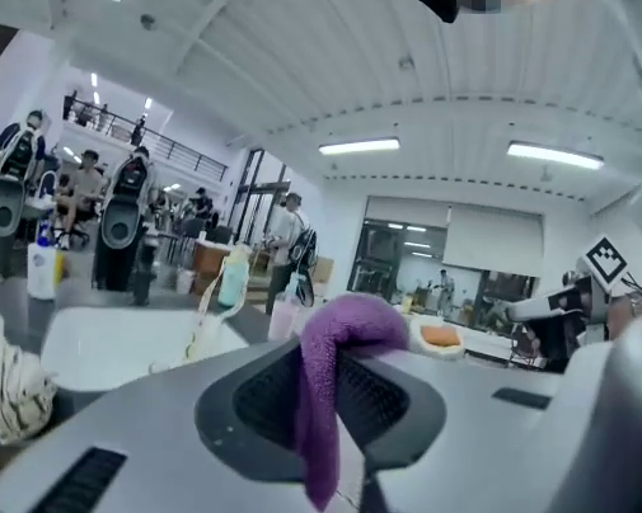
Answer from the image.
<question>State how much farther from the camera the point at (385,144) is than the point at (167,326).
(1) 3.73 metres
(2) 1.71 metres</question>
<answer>2</answer>
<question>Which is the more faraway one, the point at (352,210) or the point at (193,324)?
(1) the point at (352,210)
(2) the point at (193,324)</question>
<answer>1</answer>
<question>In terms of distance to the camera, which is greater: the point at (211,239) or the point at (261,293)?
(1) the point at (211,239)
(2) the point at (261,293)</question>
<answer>2</answer>
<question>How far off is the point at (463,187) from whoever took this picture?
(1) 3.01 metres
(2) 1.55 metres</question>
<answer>1</answer>
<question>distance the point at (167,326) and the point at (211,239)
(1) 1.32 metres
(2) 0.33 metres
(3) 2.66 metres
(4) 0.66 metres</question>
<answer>3</answer>
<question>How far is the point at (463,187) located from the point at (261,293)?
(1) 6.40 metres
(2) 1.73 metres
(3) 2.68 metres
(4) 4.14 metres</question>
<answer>4</answer>
